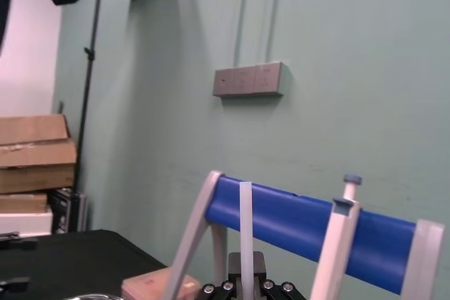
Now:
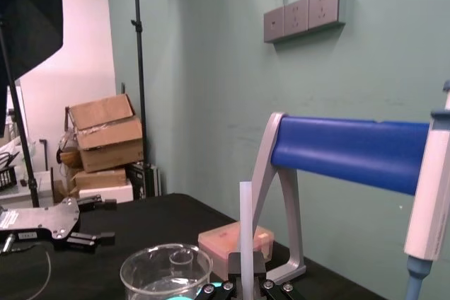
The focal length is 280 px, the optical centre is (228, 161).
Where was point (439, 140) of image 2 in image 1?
[337, 221]
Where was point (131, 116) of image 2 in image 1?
[65, 138]
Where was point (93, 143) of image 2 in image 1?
[14, 162]
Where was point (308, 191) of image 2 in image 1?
[237, 239]
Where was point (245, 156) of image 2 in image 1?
[182, 198]
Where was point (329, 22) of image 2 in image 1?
[270, 91]
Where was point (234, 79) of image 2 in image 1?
[180, 122]
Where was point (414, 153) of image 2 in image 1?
[321, 227]
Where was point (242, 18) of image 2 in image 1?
[195, 69]
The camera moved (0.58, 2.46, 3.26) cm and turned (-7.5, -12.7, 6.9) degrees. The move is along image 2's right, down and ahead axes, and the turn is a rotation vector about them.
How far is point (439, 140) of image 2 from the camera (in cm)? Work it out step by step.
Match in image 1: (337, 221)
Lens distortion: small
Corrected for the turn = (337, 221) rotated by (7.5, 12.7, -6.9) degrees = (419, 170)
Disparity in y = 170 - 140 = 30 px
Pixels from centre = 170 - 161 = 9 px
Depth = (focal length × move down - pixels from centre × move ahead) / disparity = (280 × 2.46 - 9 × 3.26) / 30 = (688.8 - 29.34) / 30 = 659.46 / 30 = 22.0 cm
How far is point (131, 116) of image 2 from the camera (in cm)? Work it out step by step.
Match in image 1: (65, 138)
Lens distortion: small
Corrected for the turn = (65, 138) rotated by (7.5, 12.7, -6.9) degrees = (134, 119)
Disparity in x = 134 - 131 = 3 px, too small to triangulate
Depth by eye ≈ 186.5 cm
